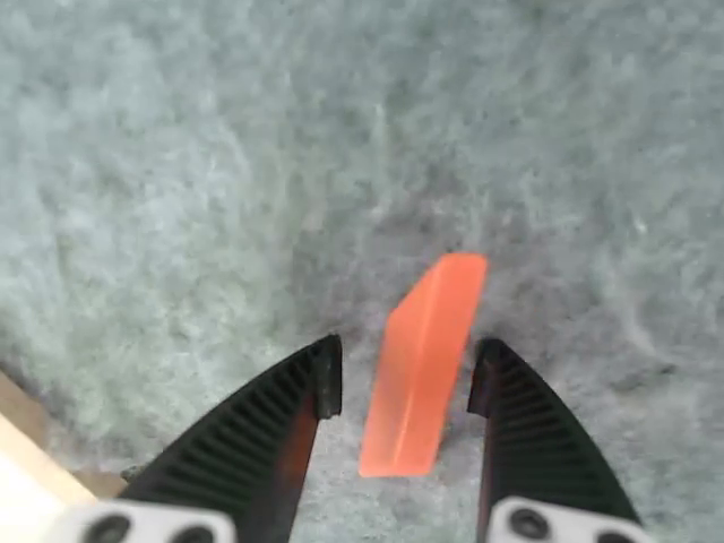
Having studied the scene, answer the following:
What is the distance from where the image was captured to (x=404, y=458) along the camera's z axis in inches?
4.74

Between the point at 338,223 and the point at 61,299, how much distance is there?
6.8 cm

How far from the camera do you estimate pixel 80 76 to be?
100 millimetres

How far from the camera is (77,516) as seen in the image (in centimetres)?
7.2

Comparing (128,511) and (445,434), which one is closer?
(128,511)

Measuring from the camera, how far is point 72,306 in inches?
4.77

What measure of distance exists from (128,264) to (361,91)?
0.064m

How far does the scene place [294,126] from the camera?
10.1 cm

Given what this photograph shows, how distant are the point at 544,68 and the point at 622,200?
31 mm

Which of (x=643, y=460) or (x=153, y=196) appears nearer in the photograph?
(x=153, y=196)

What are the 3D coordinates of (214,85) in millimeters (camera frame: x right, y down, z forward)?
(-27, -34, 99)

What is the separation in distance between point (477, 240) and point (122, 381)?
93 millimetres

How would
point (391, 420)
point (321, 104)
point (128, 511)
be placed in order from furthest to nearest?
point (391, 420) > point (321, 104) > point (128, 511)

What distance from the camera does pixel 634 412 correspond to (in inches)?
4.91

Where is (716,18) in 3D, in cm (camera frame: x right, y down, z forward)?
(6.3, -4.3, 8.9)

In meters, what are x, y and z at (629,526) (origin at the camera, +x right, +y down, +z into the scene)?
(0.039, 0.038, 0.074)

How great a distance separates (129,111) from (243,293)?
44 mm

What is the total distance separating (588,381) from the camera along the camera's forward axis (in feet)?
0.400

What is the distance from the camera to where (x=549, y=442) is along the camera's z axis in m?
0.091

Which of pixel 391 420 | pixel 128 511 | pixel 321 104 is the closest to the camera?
pixel 128 511

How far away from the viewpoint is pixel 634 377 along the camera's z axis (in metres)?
0.121

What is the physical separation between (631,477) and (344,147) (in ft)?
0.368
